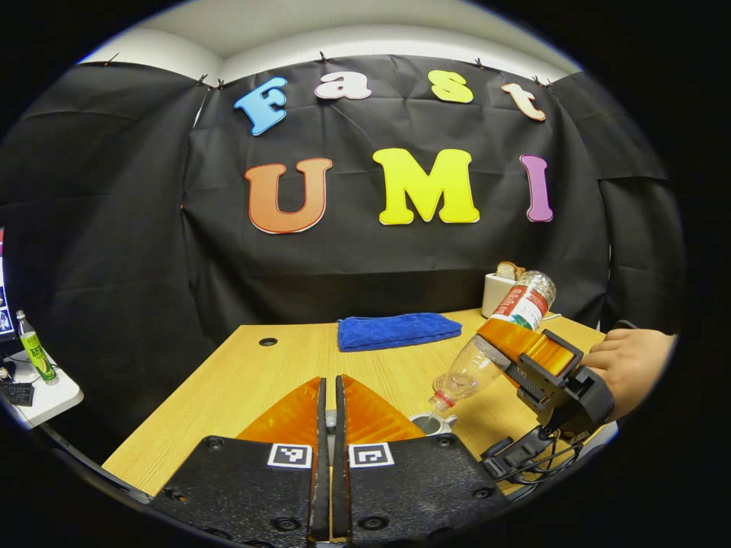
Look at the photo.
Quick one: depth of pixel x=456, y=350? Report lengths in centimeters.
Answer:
53.1 cm
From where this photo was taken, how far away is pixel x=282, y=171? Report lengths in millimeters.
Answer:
726 mm
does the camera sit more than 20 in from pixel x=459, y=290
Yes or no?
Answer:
Yes
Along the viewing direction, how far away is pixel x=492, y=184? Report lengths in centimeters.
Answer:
70.5 cm
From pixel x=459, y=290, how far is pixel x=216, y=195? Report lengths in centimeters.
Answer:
91.3 cm
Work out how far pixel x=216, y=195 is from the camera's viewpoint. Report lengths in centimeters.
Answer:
69.6 cm
